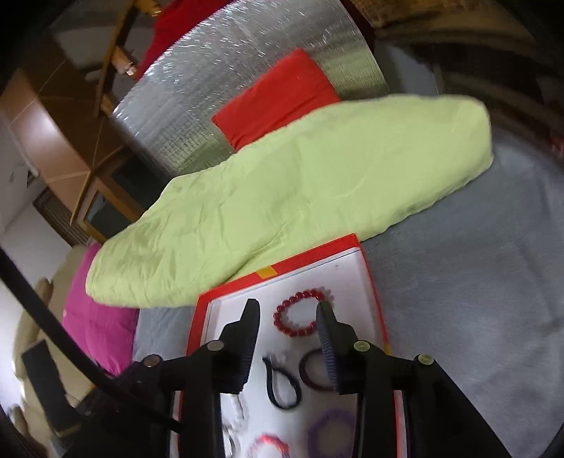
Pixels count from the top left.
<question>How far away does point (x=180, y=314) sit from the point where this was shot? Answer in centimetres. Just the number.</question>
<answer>38.4</answer>
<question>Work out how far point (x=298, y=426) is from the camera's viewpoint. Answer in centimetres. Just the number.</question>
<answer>15.7</answer>
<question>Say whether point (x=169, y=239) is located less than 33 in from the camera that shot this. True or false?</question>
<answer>True.</answer>
